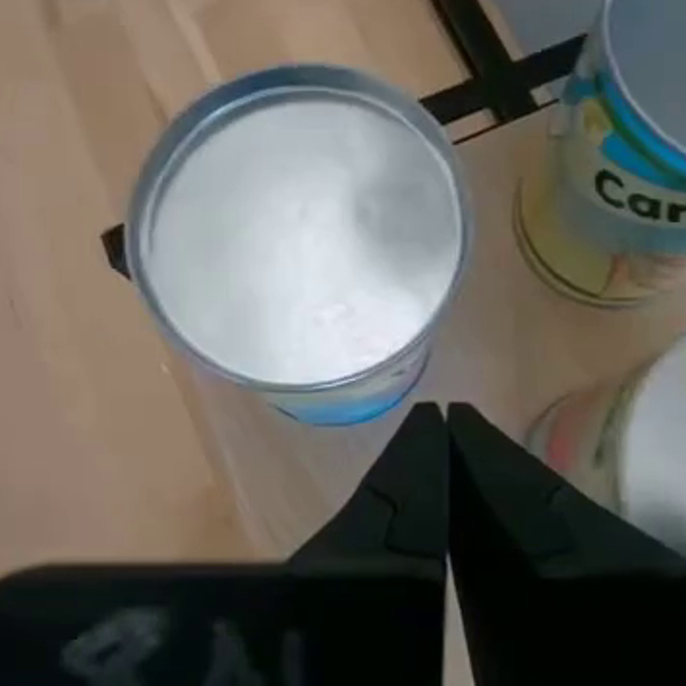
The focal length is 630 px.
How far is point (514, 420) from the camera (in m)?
0.21
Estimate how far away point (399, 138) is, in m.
0.12
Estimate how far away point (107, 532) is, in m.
0.34
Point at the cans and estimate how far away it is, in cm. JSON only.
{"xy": [300, 234], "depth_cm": 12.2}
